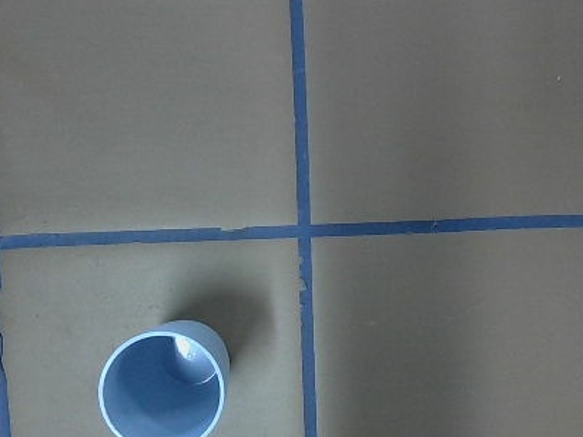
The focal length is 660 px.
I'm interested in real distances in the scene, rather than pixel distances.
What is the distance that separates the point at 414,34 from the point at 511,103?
0.297ft

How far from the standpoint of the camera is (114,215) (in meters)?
0.515

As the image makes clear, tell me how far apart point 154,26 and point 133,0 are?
0.080ft

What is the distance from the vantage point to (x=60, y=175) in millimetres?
514

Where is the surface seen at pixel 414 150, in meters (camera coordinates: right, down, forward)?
(0.094, -0.052, 0.507)

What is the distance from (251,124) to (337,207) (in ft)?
0.297

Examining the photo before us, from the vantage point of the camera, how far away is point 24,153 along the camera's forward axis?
51.4 cm

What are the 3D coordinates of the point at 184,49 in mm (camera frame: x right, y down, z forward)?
(-80, -127, 508)

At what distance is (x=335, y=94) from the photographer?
0.507 m

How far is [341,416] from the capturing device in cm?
51.6

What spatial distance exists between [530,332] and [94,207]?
354 millimetres

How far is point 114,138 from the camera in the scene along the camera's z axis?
0.512 meters

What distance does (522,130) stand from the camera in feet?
1.652

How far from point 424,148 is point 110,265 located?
258 millimetres

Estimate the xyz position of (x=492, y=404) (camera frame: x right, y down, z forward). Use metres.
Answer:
(0.160, 0.149, 0.511)

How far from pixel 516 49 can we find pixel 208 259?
0.285 m

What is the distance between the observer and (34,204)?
1.692ft

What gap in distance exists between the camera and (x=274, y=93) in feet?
1.666
